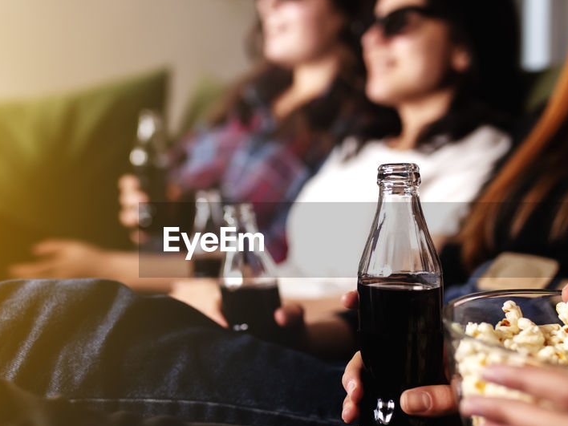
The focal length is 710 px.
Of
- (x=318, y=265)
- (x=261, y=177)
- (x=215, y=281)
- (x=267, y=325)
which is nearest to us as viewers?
(x=267, y=325)

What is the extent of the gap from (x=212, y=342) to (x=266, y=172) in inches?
37.0

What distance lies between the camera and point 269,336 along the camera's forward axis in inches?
30.7

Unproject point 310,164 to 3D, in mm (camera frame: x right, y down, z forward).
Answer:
(57, -106, 1547)

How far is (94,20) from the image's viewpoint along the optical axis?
2219 mm

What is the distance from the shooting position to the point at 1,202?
58.3 inches

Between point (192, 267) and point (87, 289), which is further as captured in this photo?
point (192, 267)

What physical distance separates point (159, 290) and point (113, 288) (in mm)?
578

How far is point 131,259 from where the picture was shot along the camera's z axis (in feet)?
4.75

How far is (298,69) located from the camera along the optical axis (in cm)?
173

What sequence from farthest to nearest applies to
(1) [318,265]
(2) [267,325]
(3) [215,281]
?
(1) [318,265] > (3) [215,281] > (2) [267,325]

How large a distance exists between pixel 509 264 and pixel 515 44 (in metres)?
0.66

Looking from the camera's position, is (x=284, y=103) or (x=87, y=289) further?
(x=284, y=103)

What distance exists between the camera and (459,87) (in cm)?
132

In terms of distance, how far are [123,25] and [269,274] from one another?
1.62 metres

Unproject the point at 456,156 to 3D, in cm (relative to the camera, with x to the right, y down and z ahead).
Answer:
(30, -10, 122)

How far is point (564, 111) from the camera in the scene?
103cm

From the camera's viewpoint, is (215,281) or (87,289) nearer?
(87,289)

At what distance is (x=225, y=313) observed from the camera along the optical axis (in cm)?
84

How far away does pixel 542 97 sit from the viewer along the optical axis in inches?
51.4

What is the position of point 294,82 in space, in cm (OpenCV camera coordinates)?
(3, -33, 179)

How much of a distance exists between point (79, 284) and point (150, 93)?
42.9 inches

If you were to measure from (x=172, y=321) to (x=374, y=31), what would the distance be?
0.86 m
